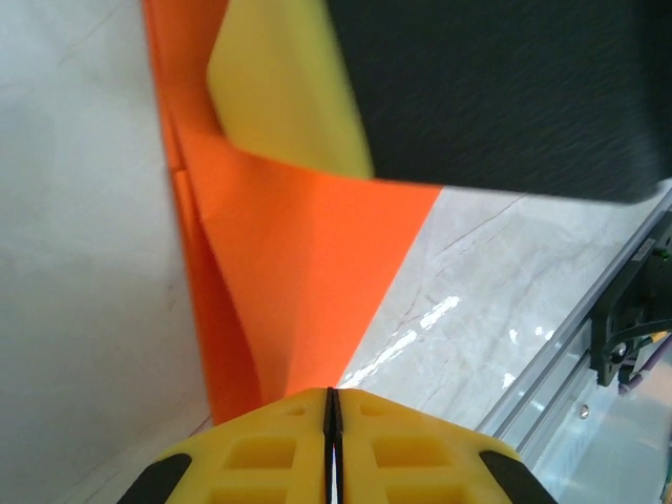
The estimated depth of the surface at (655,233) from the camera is 35.0 cm.
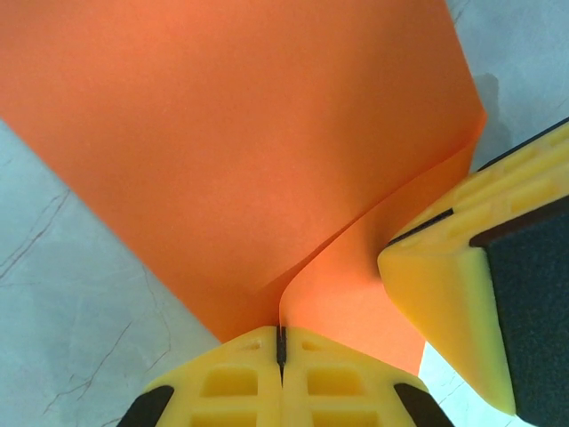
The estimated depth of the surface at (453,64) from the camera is 9.5 cm.
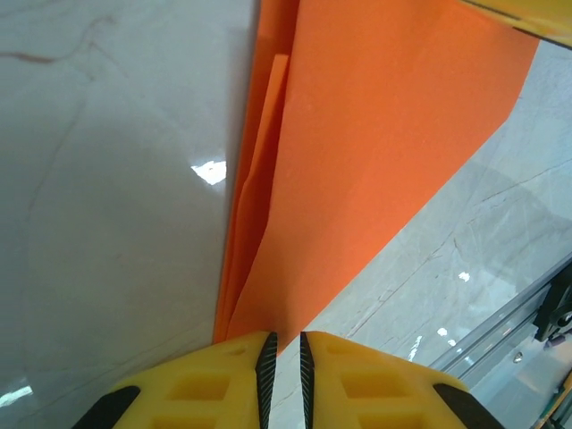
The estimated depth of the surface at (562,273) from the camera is 26.9 cm.
